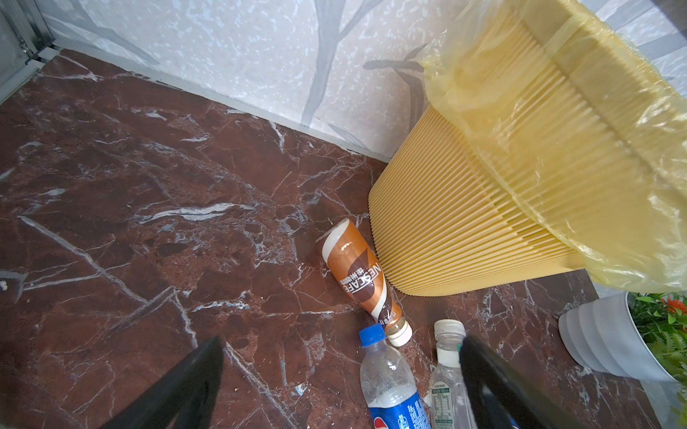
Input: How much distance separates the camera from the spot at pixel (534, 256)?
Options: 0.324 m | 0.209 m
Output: 0.209 m
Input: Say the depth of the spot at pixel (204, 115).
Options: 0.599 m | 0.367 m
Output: 0.367 m
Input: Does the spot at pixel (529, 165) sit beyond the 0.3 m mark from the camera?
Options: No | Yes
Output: No
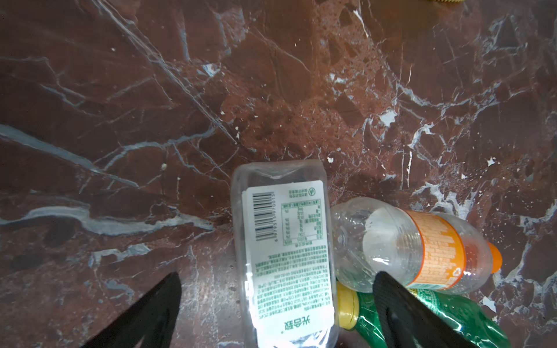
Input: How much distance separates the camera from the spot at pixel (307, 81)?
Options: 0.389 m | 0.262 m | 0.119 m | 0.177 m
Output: 0.177 m
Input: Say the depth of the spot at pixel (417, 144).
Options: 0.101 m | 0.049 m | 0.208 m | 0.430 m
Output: 0.208 m
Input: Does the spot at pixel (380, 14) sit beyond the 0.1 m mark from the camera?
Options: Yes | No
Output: Yes
